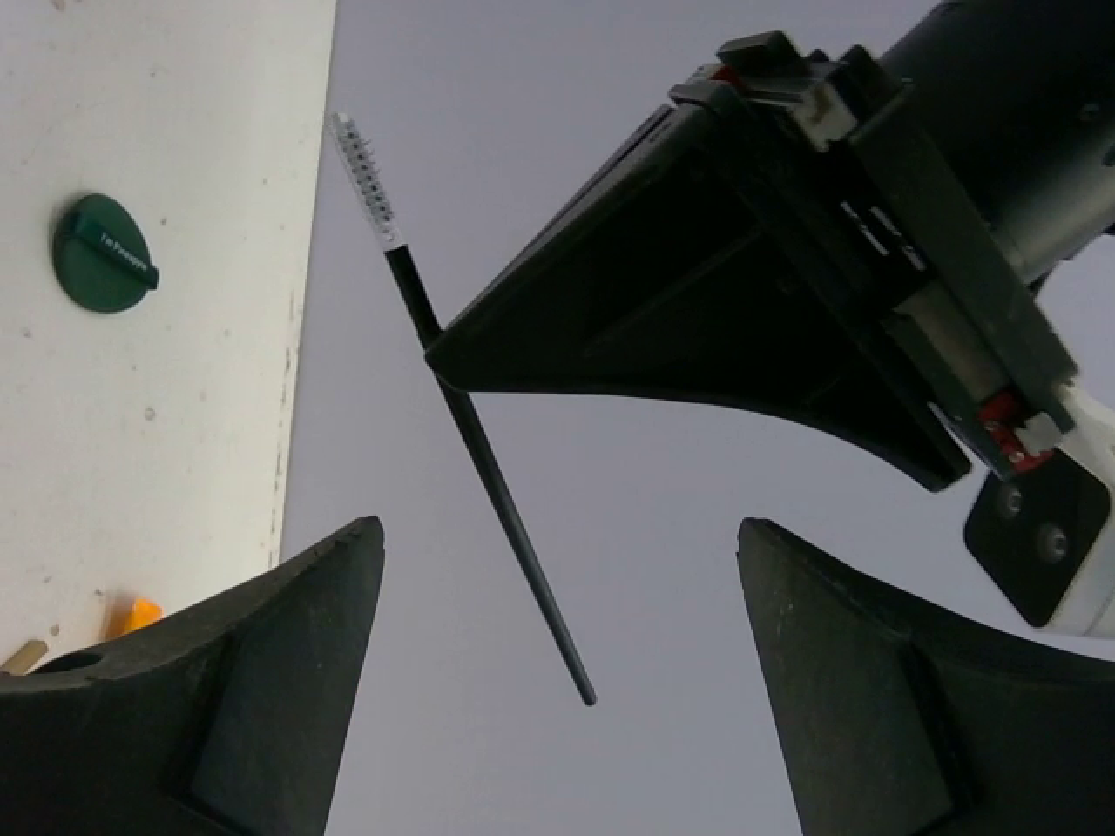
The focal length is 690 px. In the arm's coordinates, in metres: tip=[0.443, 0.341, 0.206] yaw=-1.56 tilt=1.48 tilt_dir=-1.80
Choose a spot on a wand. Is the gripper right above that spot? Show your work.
Wand: at (473, 438)
Going straight down, the gripper lands: left of the picture
Offset right in the picture ~ 0.026 m
Offset up in the picture ~ -0.011 m
Picture right, in the arm's axes = (cos(yaw), sin(yaw)) = (cos(-1.56), sin(-1.56)) = (0.011, -1.000)
Picture up, in the arm's axes = (-sin(yaw), cos(yaw)) = (1.000, 0.011)
Move = offset right * picture right + offset up * picture up = 0.026 * (0.011, -1.000) + (-0.011) * (1.000, 0.011) = (-0.011, -0.026) m
Goal = tip + move = (0.443, 0.341) + (-0.011, -0.026) = (0.432, 0.315) m
Distance to move = sqrt((-0.011)**2 + (-0.026)**2) = 0.028 m
Lined up (within 0.02 m)? 0.028 >= 0.02, so no
